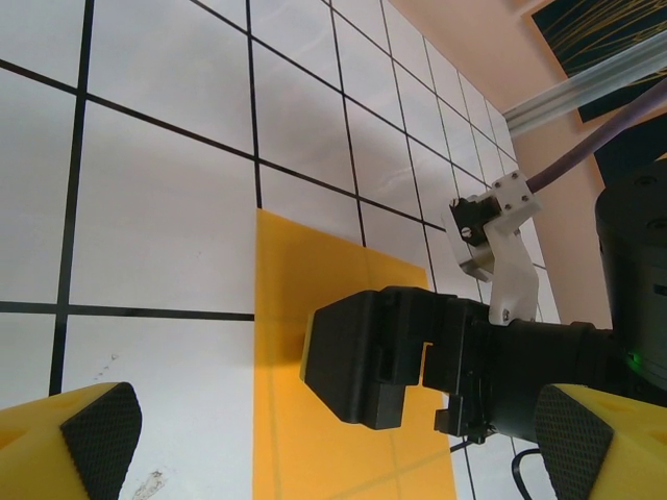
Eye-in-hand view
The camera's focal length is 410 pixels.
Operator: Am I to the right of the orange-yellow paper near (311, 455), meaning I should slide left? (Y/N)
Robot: Y
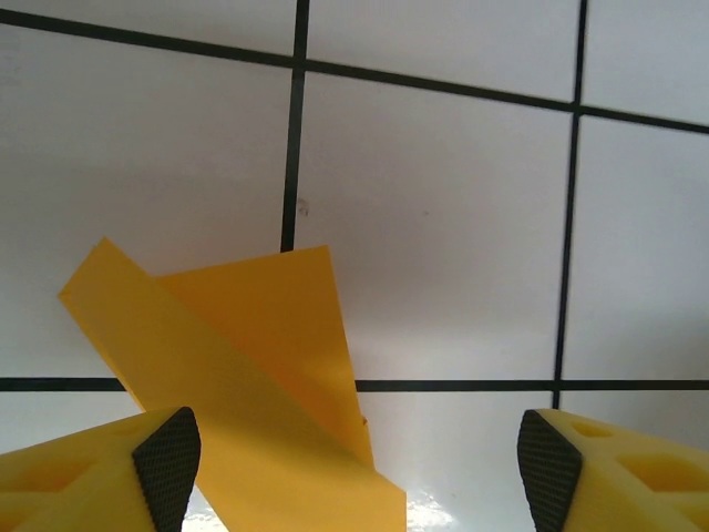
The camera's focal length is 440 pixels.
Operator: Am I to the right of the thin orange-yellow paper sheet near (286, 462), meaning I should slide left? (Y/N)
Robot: Y
